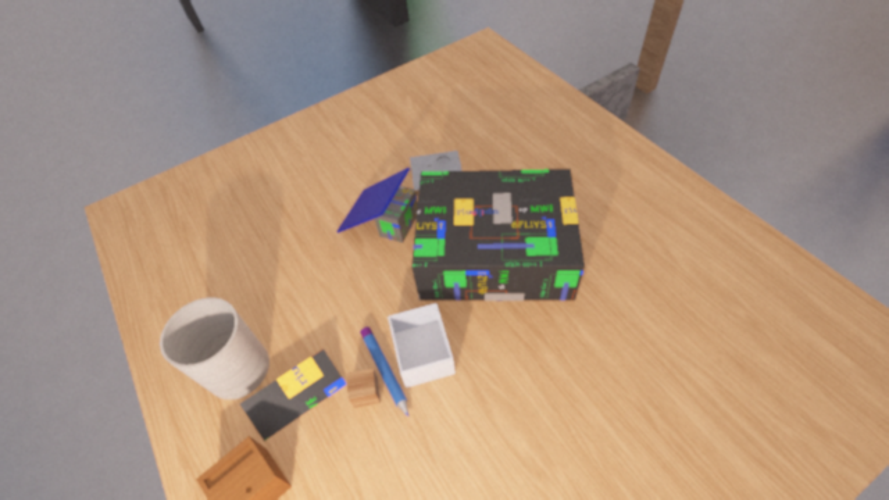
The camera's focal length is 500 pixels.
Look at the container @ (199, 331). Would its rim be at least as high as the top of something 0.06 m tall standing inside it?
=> Yes.
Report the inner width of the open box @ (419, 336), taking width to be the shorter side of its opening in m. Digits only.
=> 0.07
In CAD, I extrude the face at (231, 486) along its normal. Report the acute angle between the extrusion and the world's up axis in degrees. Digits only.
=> 0
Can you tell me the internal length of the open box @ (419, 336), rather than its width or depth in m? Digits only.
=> 0.08
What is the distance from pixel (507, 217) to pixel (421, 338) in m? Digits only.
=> 0.22
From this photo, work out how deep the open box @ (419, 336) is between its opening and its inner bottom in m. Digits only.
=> 0.05
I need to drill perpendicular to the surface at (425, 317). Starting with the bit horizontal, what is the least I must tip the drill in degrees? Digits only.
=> 1
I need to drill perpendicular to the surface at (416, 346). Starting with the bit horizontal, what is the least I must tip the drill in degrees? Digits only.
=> 90
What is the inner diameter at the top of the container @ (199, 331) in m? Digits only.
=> 0.09
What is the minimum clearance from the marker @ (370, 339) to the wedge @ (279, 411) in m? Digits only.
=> 0.05
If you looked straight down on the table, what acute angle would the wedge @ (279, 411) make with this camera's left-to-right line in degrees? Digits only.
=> 36
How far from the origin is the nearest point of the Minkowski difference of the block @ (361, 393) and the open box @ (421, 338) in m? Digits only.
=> 0.04
